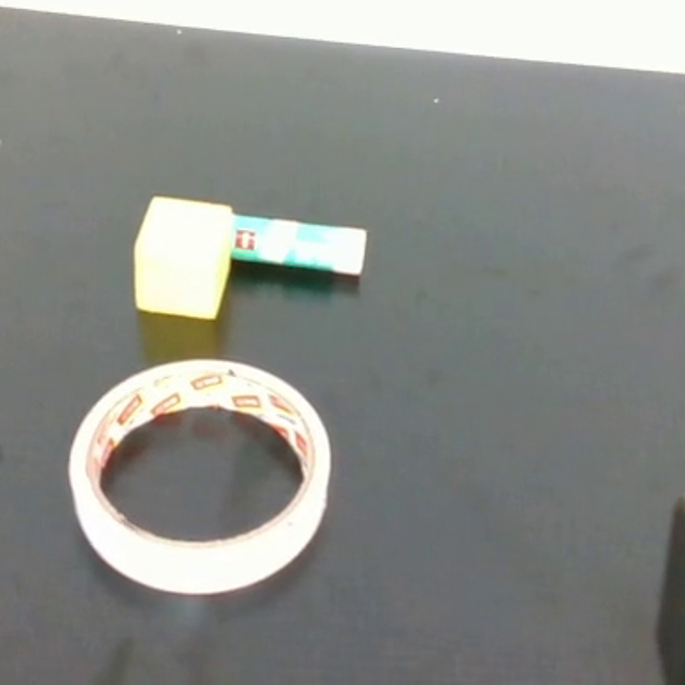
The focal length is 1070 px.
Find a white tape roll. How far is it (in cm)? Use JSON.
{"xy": [156, 561], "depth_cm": 36.9}
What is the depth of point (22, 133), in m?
0.574
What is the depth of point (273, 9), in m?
0.696
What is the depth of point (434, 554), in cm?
39.5
